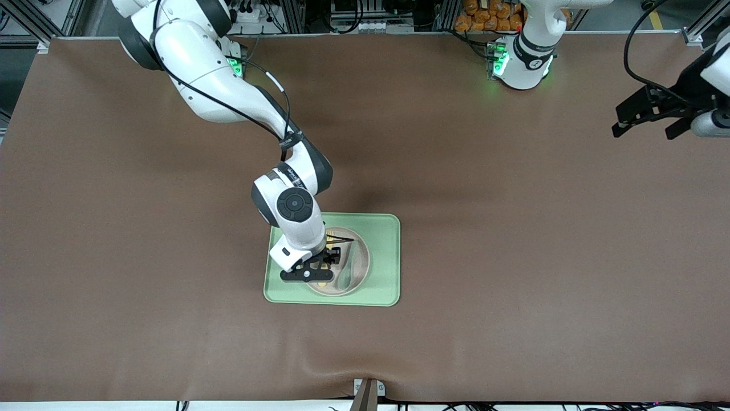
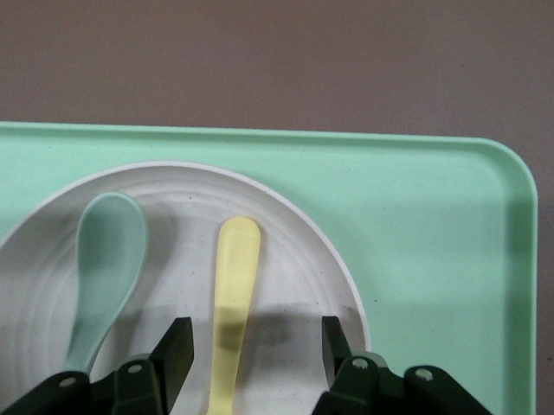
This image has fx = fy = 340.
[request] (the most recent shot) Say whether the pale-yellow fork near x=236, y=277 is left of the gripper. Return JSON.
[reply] {"estimate": true}
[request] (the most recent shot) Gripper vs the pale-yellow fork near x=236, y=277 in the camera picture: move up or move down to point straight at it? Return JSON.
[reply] {"estimate": "up"}
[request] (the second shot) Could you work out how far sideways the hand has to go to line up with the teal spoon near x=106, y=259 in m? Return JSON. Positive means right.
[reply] {"right_m": -0.08}
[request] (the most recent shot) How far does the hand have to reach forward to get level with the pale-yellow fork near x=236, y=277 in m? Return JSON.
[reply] {"estimate_m": 0.02}
